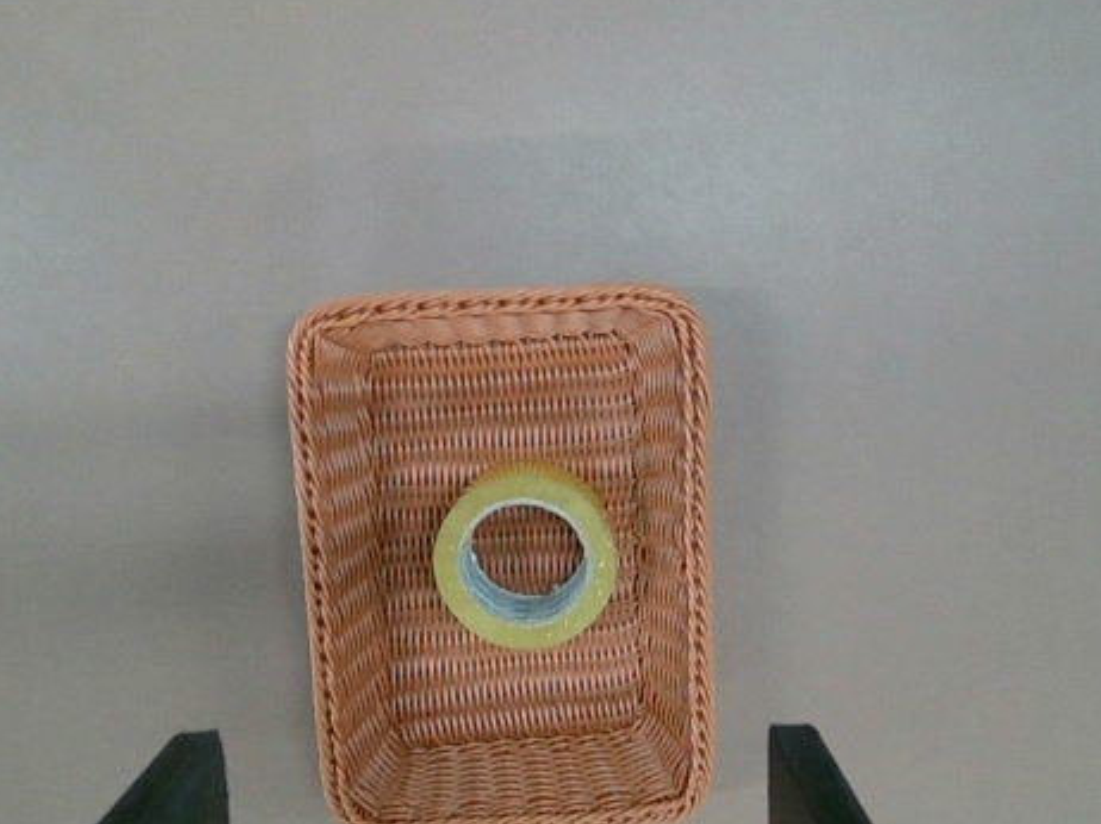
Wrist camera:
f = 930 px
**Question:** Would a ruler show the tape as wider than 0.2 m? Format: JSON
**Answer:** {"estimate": false}

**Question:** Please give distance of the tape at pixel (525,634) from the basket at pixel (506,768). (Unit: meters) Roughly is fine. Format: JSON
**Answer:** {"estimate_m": 0.11}

